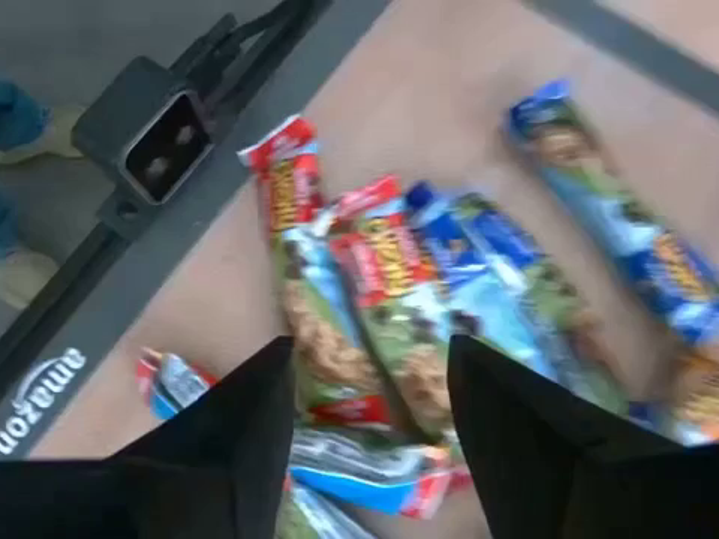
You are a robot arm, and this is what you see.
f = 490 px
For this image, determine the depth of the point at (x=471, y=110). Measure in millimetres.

It's roughly 252 millimetres from the lens.

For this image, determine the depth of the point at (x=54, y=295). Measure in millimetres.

It's roughly 207 millimetres from the lens.

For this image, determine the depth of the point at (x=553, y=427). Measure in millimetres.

It's roughly 67 millimetres from the lens.

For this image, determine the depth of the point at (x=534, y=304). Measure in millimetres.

It's roughly 207 millimetres from the lens.

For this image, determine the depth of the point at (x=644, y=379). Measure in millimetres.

It's roughly 228 millimetres from the lens.

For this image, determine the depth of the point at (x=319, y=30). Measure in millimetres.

It's roughly 258 millimetres from the lens.

